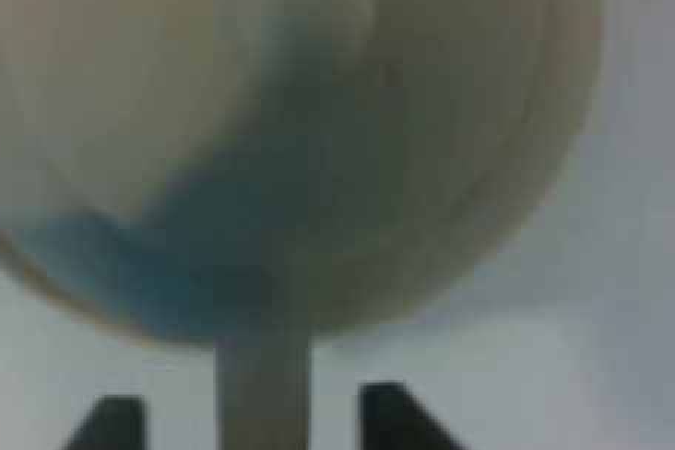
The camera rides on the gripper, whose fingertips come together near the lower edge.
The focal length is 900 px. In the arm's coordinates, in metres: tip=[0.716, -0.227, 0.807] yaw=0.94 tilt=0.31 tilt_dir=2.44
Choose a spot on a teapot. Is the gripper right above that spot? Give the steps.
Teapot: at (243, 88)
Going straight down, the gripper lands at: (213, 339)
Error right in the image ≈ 0.005 m
Error up in the image ≈ 0.049 m
Image right, in the arm's axes = (cos(yaw), sin(yaw)) = (cos(0.94), sin(0.94)) = (0.590, 0.808)
Image up, in the arm's axes = (-sin(yaw), cos(yaw)) = (-0.808, 0.590)
Move = error right × image right + error up × image up = 0.005 × (0.590, 0.808) + 0.049 × (-0.808, 0.590) = (-0.037, 0.033) m
New position = tip + move = (0.716, -0.227) + (-0.037, 0.033) = (0.679, -0.194) m
Length of the move = √((-0.037)² + 0.033²) = 0.050 m
Lined up (within 0.02 m)? 0.050 ≥ 0.02, so no
